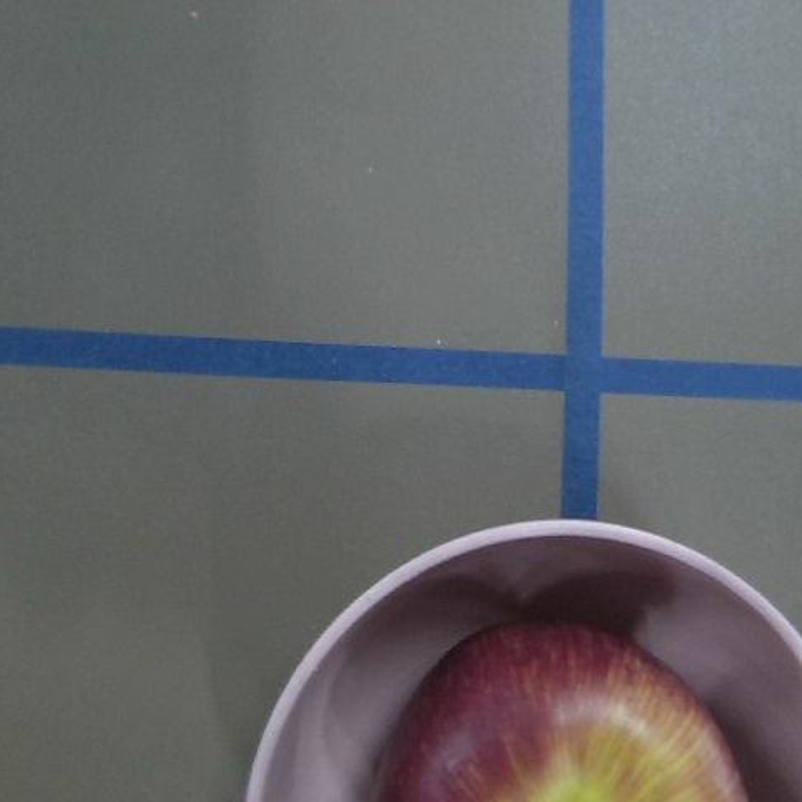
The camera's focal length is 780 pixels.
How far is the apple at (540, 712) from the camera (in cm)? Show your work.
Actual size ≈ 6.2 cm
Edges: (403, 712), (707, 712)
Apparent size = 707 - 403 = 304 px
Depth = focal length · actual size / apparent size = 780 · 6.2 / 304 = 15.9 cm
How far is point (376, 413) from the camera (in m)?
0.208
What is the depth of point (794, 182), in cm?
22.0
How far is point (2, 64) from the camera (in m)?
0.211
